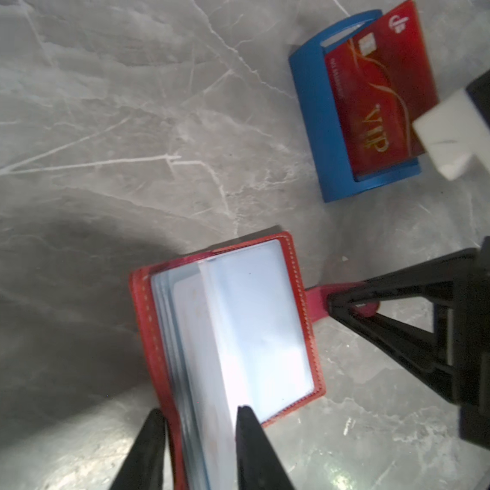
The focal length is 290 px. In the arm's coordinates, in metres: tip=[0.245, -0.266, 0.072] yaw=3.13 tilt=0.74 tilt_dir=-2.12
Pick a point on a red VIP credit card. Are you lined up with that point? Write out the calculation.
Red VIP credit card: at (383, 93)
Going straight down, the gripper lands at: (198, 421)
Offset right in the picture ≈ 0.139 m
Offset up in the picture ≈ 0.165 m
Picture right, in the arm's axes = (cos(yaw), sin(yaw)) = (cos(3.13), sin(3.13)) = (-1.000, 0.012)
Picture up, in the arm's axes = (-sin(yaw), cos(yaw)) = (-0.012, -1.000)
Move = offset right × picture right + offset up × picture up = 0.139 × (-1.000, 0.012) + 0.165 × (-0.012, -1.000) = (-0.141, -0.163) m
Goal = tip + move = (0.245, -0.266) + (-0.141, -0.163) = (0.104, -0.429) m
Distance to move = √((-0.141)² + (-0.163)²) = 0.216 m
Lined up (within 0.02 m)? 0.216 ≥ 0.02, so no
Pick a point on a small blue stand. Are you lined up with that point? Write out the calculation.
Small blue stand: at (316, 115)
Going straight down, the gripper lands at: (198, 421)
Offset right in the picture ≈ 0.112 m
Offset up in the picture ≈ 0.162 m
Picture right, in the arm's axes = (cos(yaw), sin(yaw)) = (cos(3.13), sin(3.13)) = (-1.000, 0.012)
Picture up, in the arm's axes = (-sin(yaw), cos(yaw)) = (-0.012, -1.000)
Move = offset right × picture right + offset up × picture up = 0.112 × (-1.000, 0.012) + 0.162 × (-0.012, -1.000) = (-0.114, -0.161) m
Goal = tip + move = (0.245, -0.266) + (-0.114, -0.161) = (0.131, -0.427) m
Distance to move = √((-0.114)² + (-0.161)²) = 0.197 m
Lined up (within 0.02 m)? 0.197 ≥ 0.02, so no
